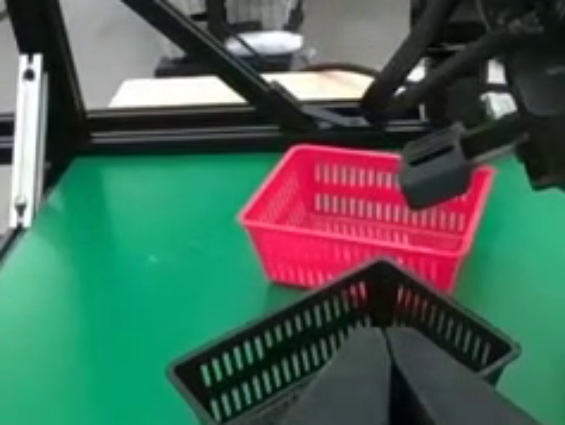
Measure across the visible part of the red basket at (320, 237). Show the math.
Real size ≈ 15.8 cm
Edge pixels: (245, 209), (472, 233)
Size in pixels = √((472 − 245)² + (233 − 209)²) = 228 px
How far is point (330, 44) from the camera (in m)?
2.90
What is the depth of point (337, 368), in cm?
9.0
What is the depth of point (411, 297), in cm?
44.2
